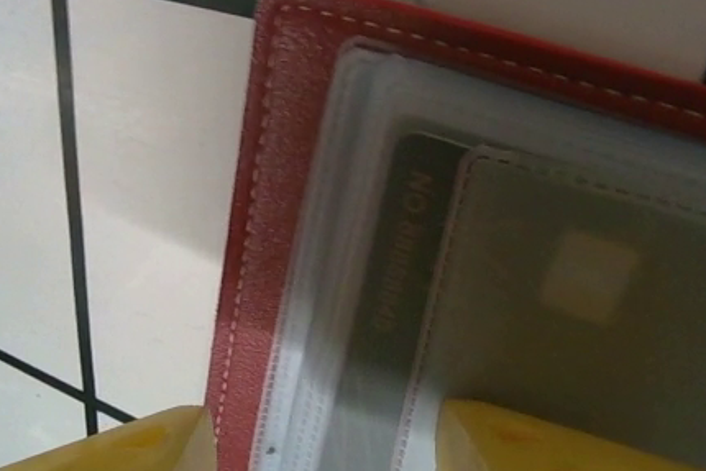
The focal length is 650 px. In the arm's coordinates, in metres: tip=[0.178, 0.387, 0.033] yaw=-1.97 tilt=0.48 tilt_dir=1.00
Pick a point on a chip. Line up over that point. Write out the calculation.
Chip: pixel (591, 274)
Spot straight below the gripper: (353, 400)
Offset right in the image ≈ 0.031 m
Offset up in the image ≈ 0.029 m
Image right, in the arm's axes = (cos(yaw), sin(yaw)) = (cos(-1.97), sin(-1.97)) = (-0.389, -0.921)
Image up, in the arm's axes = (-sin(yaw), cos(yaw)) = (0.921, -0.389)
Move = offset right × image right + offset up × image up = 0.031 × (-0.389, -0.921) + 0.029 × (0.921, -0.389) = (0.015, -0.040) m
Goal = tip + move = (0.178, 0.387) + (0.015, -0.040) = (0.193, 0.347) m
Length of the move = √(0.015² + (-0.040)²) = 0.043 m
Lined up before moving (within 0.02 m)? 0.043 ≥ 0.02, so no
